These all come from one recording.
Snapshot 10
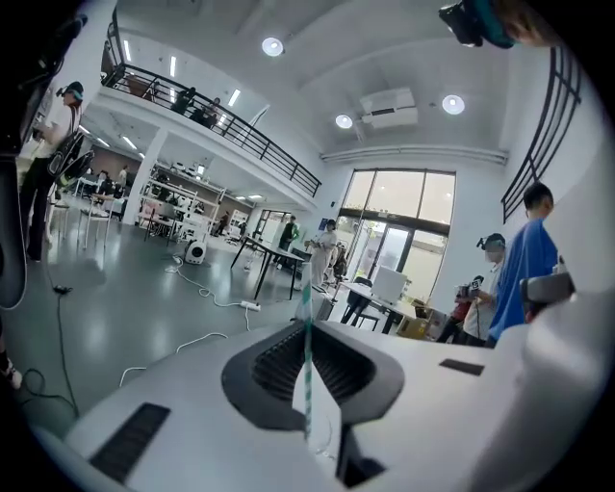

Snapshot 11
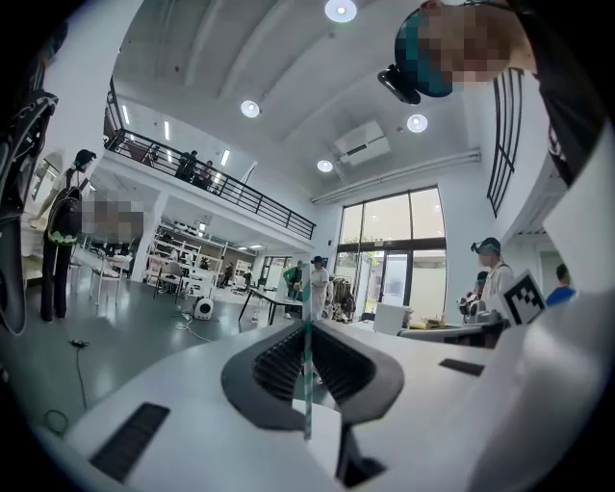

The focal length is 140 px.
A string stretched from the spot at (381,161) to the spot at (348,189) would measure 5.0 feet.
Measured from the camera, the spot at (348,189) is 15.5 feet away.
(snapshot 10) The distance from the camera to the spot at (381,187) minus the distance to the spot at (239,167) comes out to 2.0 feet.
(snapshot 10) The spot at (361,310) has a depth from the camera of 5.1 feet.
